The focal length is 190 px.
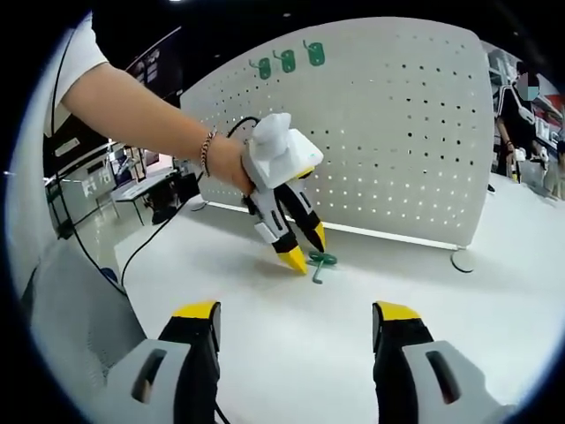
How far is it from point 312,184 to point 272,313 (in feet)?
0.743

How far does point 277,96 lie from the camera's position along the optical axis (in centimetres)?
28.0

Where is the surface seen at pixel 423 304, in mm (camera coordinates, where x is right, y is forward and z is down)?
(162, 173, 109)

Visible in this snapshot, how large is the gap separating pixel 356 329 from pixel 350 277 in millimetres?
83

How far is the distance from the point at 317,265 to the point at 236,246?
0.161 meters

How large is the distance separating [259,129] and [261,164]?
0.125 ft

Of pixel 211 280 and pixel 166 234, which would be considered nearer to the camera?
pixel 211 280

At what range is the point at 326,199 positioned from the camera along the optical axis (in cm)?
33.6

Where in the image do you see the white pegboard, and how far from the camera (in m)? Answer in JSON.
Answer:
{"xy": [398, 132], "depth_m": 0.215}

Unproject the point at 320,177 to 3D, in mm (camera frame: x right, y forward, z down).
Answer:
(47, 320, -70)

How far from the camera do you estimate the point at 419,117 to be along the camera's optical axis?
0.186 meters

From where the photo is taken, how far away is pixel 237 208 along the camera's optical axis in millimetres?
489

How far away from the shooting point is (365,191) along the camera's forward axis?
287 millimetres

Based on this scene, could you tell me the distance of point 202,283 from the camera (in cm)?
26.2

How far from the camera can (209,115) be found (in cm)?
38.4

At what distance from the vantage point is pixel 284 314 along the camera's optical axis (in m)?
0.205

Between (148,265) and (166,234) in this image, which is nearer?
(148,265)
